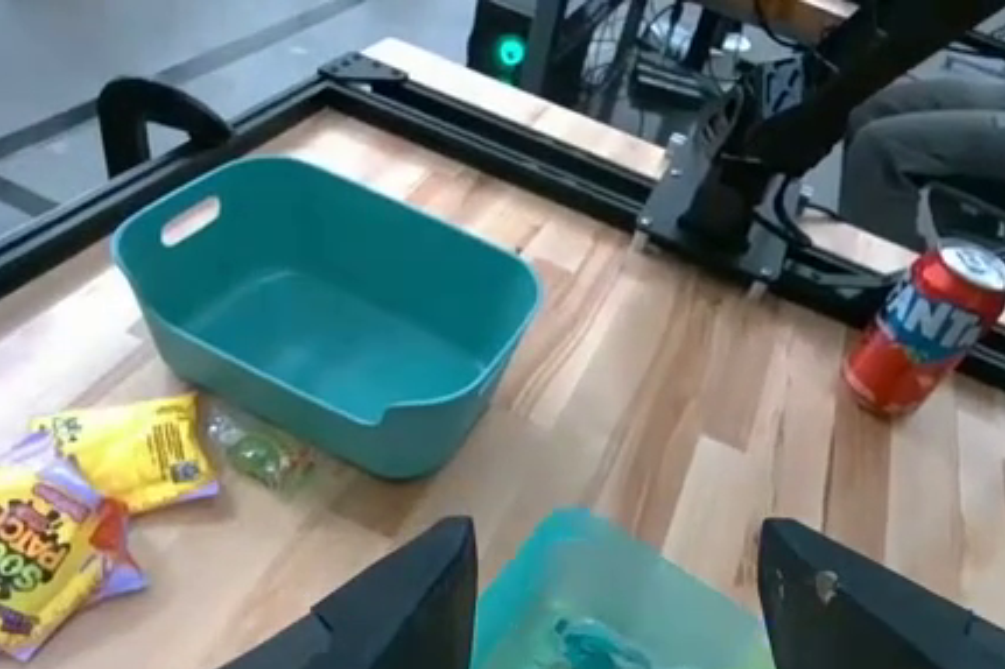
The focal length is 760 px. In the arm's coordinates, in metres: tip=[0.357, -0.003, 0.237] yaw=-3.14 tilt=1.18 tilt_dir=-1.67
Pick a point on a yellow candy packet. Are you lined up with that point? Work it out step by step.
Yellow candy packet: at (129, 444)
Spot straight below the gripper: below the image
Offset right in the image ≈ -0.175 m
Offset up in the image ≈ 0.195 m
Image right, in the arm's axes = (cos(yaw), sin(yaw)) = (cos(-3.14), sin(-3.14)) = (-1.000, -0.002)
Image up, in the arm's axes = (-sin(yaw), cos(yaw)) = (0.002, -1.000)
Move = offset right × image right + offset up × image up = -0.175 × (-1.000, -0.002) + 0.195 × (0.002, -1.000) = (0.175, -0.195) m
New position = tip + move = (0.357, -0.003) + (0.175, -0.195) = (0.532, -0.198) m
Length of the move = √(0.175² + (-0.195)²) = 0.262 m
Lined up (within 0.02 m)? 0.262 ≥ 0.02, so no
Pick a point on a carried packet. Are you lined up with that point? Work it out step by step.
Carried packet: at (5, 539)
Spot straight below the gripper: below the image
Offset right in the image ≈ -0.196 m
Offset up in the image ≈ 0.127 m
Image right, in the arm's axes = (cos(yaw), sin(yaw)) = (cos(-3.14), sin(-3.14)) = (-1.000, -0.002)
Image up, in the arm's axes = (-sin(yaw), cos(yaw)) = (0.002, -1.000)
Move = offset right × image right + offset up × image up = -0.196 × (-1.000, -0.002) + 0.127 × (0.002, -1.000) = (0.196, -0.127) m
New position = tip + move = (0.357, -0.003) + (0.196, -0.127) = (0.553, -0.130) m
Length of the move = √(0.196² + (-0.127)²) = 0.234 m
Lined up (within 0.02 m)? 0.234 ≥ 0.02, so no
